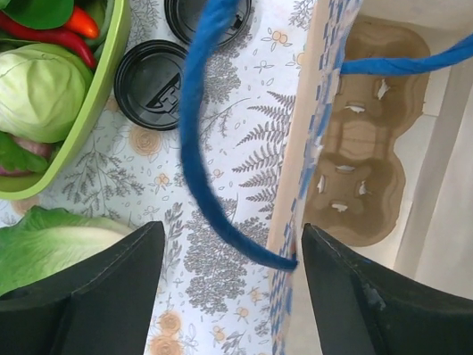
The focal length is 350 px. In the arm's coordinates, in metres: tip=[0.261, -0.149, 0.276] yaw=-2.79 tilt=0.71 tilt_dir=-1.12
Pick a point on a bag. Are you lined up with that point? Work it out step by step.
Bag: pixel (419, 191)
Where the gripper would land if lowered vertically: (256, 167)
Error right in the image ≈ 0.183 m
Error up in the image ≈ -0.024 m
Image right, in the arm's axes = (cos(yaw), sin(yaw)) = (cos(-2.79), sin(-2.79)) = (-0.939, -0.344)
Image up, in the arm's axes = (-sin(yaw), cos(yaw)) = (0.344, -0.939)
Move = error right × image right + error up × image up = 0.183 × (-0.939, -0.344) + (-0.024) × (0.344, -0.939) = (-0.180, -0.040) m
Goal = tip + move = (0.261, -0.149) + (-0.180, -0.040) = (0.081, -0.189) m
Distance to move = √((-0.180)² + (-0.040)²) = 0.184 m
Lined up (within 0.02 m)? 0.184 ≥ 0.02, so no
